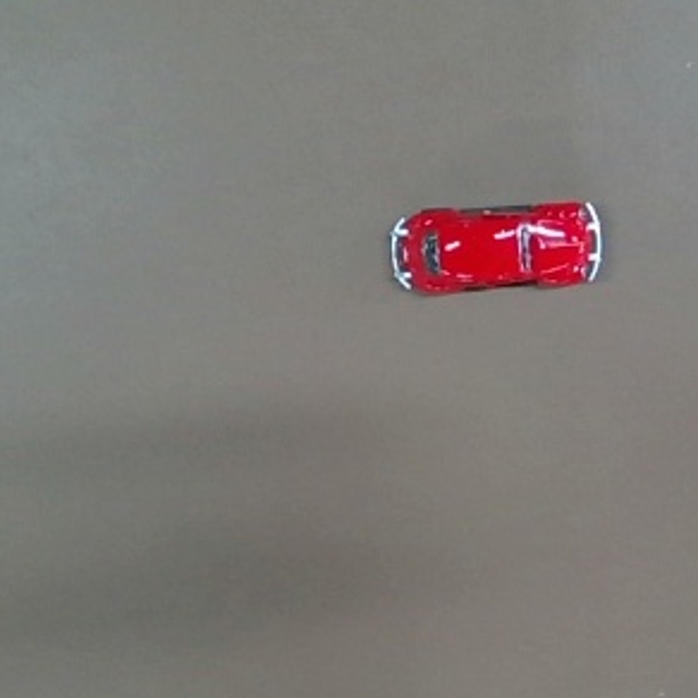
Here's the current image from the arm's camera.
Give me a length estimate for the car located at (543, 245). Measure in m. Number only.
0.120
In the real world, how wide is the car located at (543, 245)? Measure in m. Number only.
0.045
